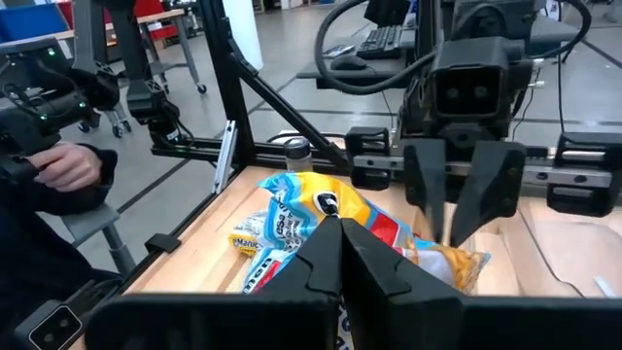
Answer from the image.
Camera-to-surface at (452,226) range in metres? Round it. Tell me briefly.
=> 0.19 meters.
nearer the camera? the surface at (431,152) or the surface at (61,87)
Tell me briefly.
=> The surface at (431,152), by the look of it.
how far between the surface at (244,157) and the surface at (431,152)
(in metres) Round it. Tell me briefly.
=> About 0.52 meters.
